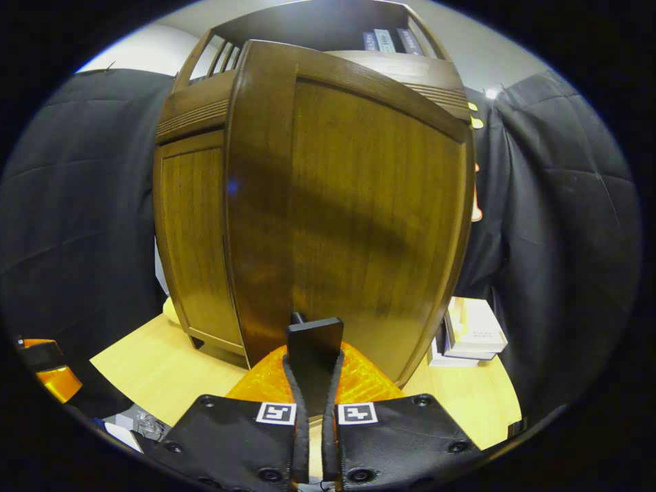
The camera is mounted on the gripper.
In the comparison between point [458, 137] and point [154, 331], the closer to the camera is point [458, 137].
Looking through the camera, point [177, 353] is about 43.2 cm away.
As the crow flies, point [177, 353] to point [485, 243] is 126.2 cm.
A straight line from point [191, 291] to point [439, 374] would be 64.1 cm long.
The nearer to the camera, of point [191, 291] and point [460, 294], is point [191, 291].
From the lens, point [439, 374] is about 42.3 cm away.
